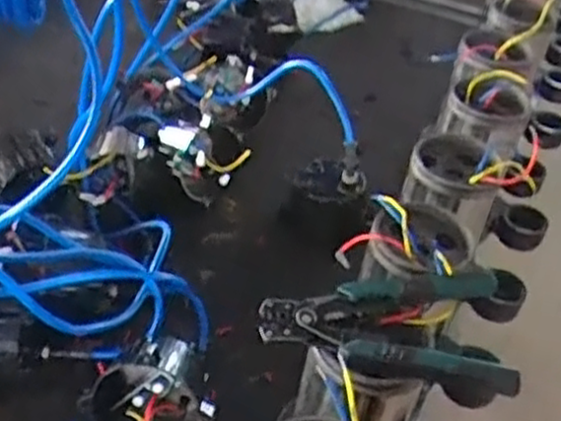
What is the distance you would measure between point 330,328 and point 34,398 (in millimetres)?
297

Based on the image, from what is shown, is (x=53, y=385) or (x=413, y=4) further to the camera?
(x=413, y=4)

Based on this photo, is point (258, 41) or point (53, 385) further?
point (258, 41)

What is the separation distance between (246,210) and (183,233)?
8.2cm

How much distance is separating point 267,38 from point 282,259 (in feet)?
1.47

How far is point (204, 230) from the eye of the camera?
880 mm

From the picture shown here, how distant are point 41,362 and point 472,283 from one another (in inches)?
15.73

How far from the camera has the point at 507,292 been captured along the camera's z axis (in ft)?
2.63

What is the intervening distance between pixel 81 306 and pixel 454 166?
408mm

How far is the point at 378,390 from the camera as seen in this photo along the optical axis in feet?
1.70

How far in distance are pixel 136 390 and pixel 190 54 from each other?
648 millimetres

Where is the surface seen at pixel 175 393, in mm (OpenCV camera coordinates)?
(-93, 162, 644)

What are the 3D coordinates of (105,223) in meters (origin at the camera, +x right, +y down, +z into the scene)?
(-0.194, 0.014, 0.810)

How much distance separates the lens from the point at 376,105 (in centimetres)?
118.2

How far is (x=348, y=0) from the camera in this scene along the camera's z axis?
1.34m

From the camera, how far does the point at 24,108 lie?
1012 millimetres

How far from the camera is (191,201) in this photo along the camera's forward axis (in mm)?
877

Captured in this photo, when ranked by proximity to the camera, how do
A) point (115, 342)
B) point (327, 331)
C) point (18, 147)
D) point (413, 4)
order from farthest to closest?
point (413, 4)
point (18, 147)
point (115, 342)
point (327, 331)

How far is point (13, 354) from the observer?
2.099ft

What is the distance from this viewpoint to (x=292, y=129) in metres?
1.03

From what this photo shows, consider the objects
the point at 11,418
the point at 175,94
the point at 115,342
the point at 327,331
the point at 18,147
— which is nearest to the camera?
the point at 327,331

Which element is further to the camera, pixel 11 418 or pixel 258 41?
pixel 258 41

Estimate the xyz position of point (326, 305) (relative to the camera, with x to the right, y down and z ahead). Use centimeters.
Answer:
(3.5, 7.2, 55.7)
